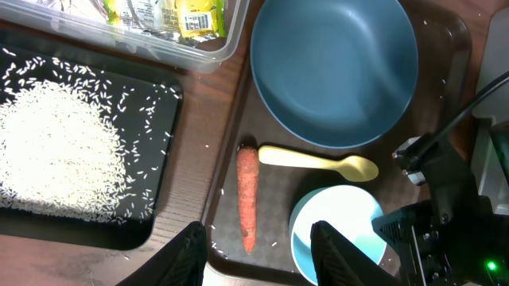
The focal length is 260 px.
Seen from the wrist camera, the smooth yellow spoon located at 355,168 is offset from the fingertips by thirteen centimetres to the right.
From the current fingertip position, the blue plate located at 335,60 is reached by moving ten centimetres to the right, two centimetres up and twenty-eight centimetres forward.
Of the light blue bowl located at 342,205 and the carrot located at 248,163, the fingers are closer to the carrot.
